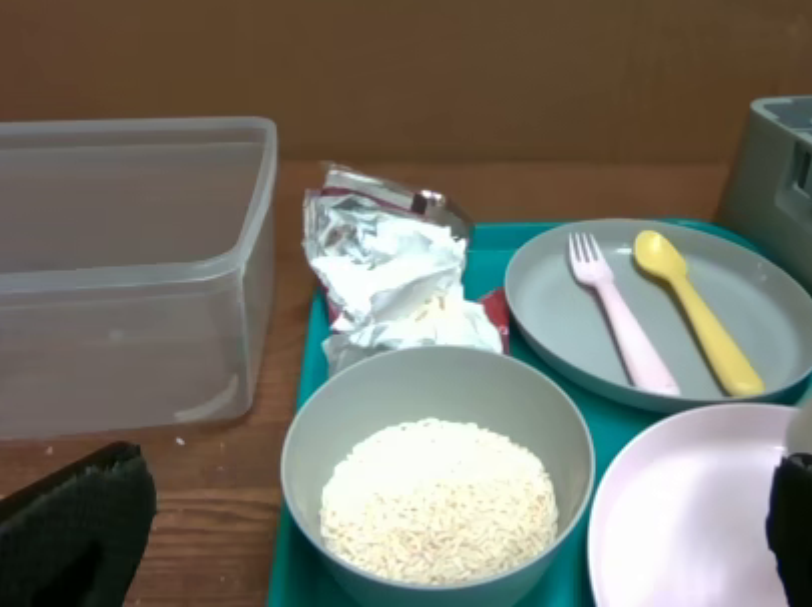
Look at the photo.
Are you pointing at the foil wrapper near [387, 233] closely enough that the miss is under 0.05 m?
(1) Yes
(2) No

(2)

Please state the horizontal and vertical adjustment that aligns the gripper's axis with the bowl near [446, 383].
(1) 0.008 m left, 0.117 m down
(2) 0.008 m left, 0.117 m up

(1)

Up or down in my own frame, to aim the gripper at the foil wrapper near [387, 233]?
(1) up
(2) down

(2)

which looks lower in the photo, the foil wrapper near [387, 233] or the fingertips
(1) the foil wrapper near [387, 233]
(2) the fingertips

(2)

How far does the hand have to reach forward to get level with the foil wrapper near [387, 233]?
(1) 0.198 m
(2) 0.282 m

(2)

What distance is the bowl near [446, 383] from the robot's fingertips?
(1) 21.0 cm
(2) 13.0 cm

(1)

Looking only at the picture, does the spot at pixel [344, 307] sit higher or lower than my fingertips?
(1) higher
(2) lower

(1)

